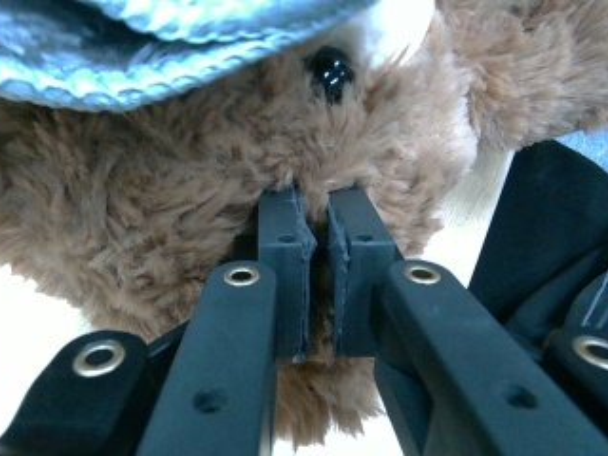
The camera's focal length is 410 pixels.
**Question:** Give me the direct distance from the point at (82, 356) to the teddy bear at (166, 217). Answer in meters. Roughly is fine.
**Answer:** 0.05 metres

**Question:** In this picture, how far from the camera is the teddy bear at (166, 217) in meters? Roughly is fine.
**Answer:** 0.11 metres

**Question:** What's the front-to-back distance from the point at (82, 356) to the point at (443, 114), relative to the camera in meters? Roughly is fine.
**Answer:** 0.07 metres

**Question:** What's the distance to the point at (221, 287) from the camera position in meters? Roughly is fine.
**Answer:** 0.07 metres

**Question:** how far away is the point at (304, 386) from the camera in this shot
Answer in meters. Roughly is fine.
**Answer:** 0.11 metres

**Question:** Tell me if the point at (164, 257) is nearer to the camera than 0.3 metres. Answer yes or no.
**Answer:** Yes

**Question:** How far apart, point to point, are the point at (92, 189) and the point at (304, 386) in meters? Roughly is fine.
**Answer:** 0.08 metres

